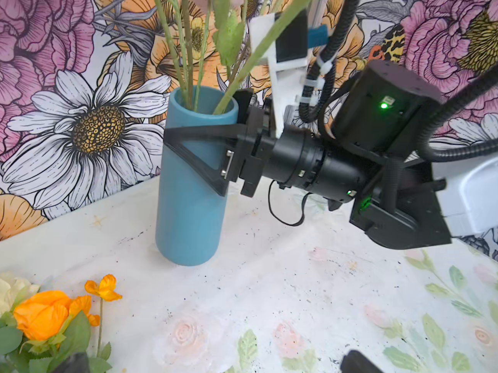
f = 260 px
How far sideways must you move the gripper to be aligned with the blue vase located at x=188, y=206? [centimeters]
Answer:
3.0 left
What's the z-distance of the blue vase located at x=188, y=206 from the camera? [centimeters] Number only.
Answer:
30.4
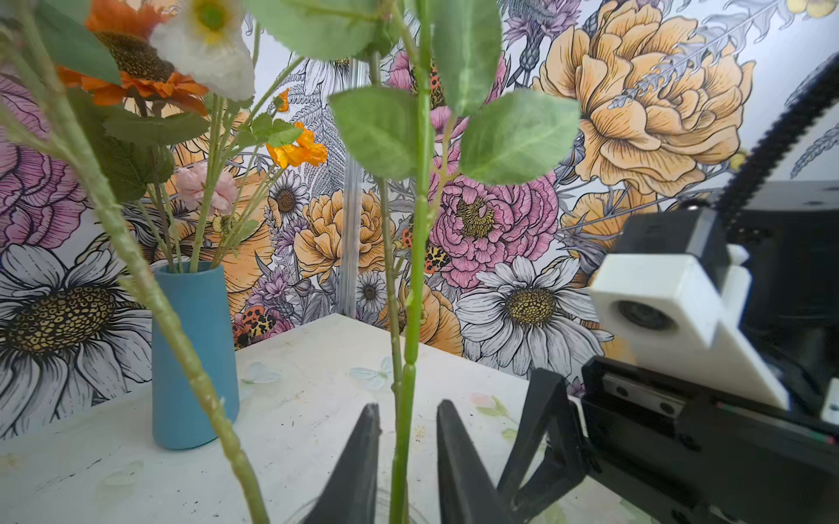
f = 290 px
How far sideways must you move the gripper to be aligned with the rose stem located at x=402, y=431? [centimeters]
Answer:
0.1 left
What's the z-distance of the rose stem located at x=402, y=431 from the camera? [centimeters] Number only.
Answer:
8.8
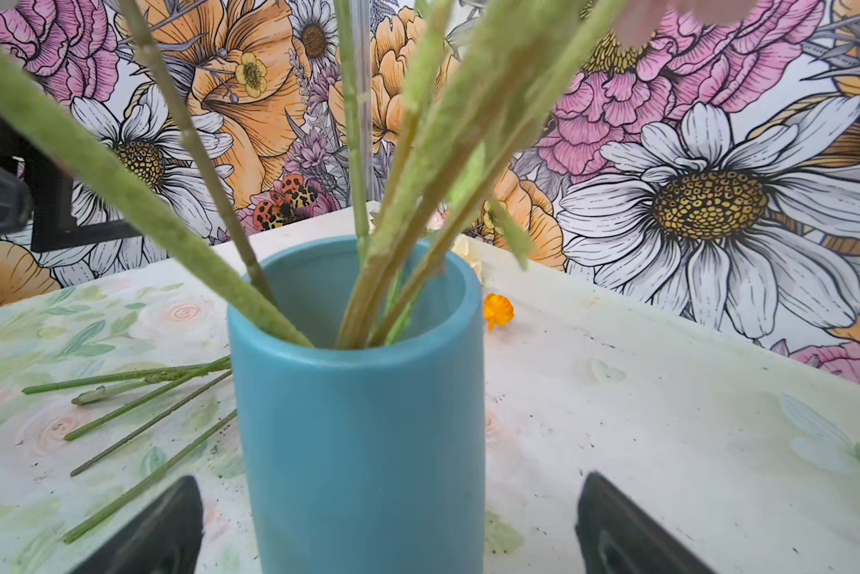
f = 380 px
How far sideways must you move the gripper to be aligned with the vase located at x=361, y=418? [centimeters]
Answer:
0.5 left
What's the z-distance of the vase located at x=361, y=418 from the camera? [centimeters] Number only.
Answer:
8.3
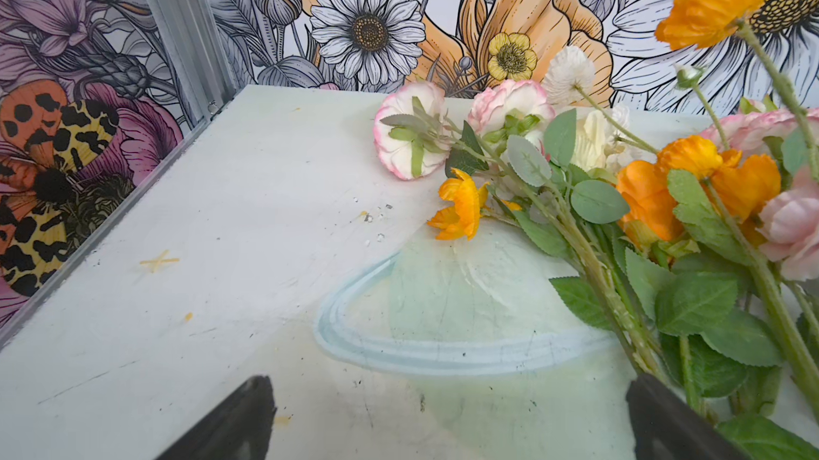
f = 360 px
How far sideways must you move the gripper to be aligned with the flowers located at x=676, y=215? [centimeters]
Answer:
14.4 right
What's the z-distance of the flowers located at x=676, y=215 from the camera? [centimeters] Number only.
Answer:
22.9
